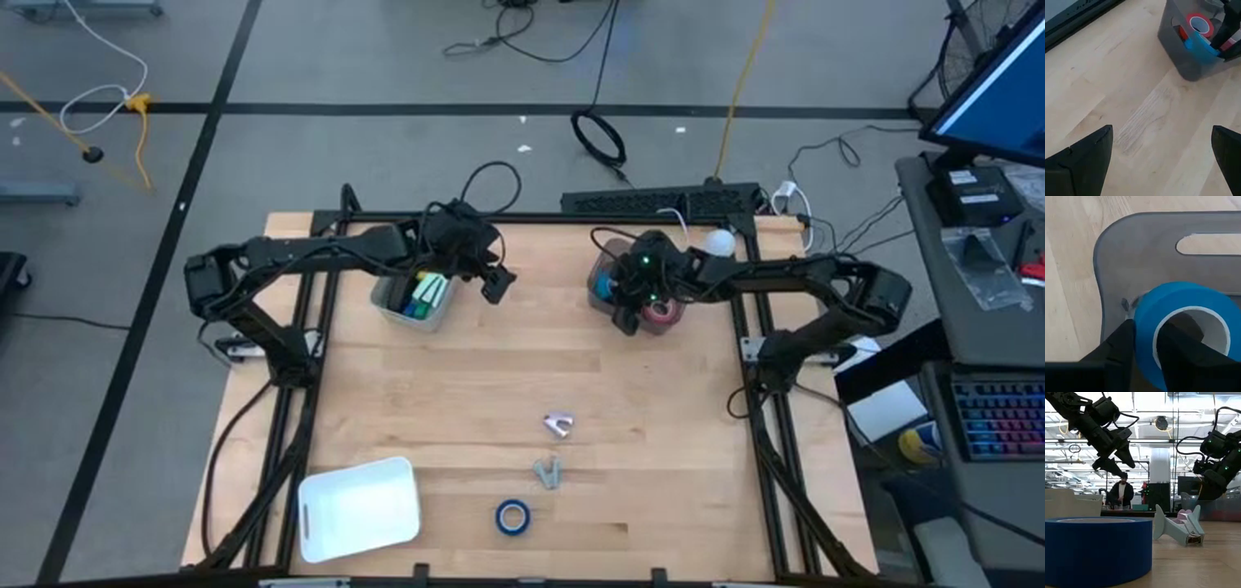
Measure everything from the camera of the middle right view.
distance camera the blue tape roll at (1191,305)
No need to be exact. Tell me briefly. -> 91 millimeters, roughly.
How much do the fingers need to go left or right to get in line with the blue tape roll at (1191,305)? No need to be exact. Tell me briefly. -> Looks like 23 millimeters to the right.
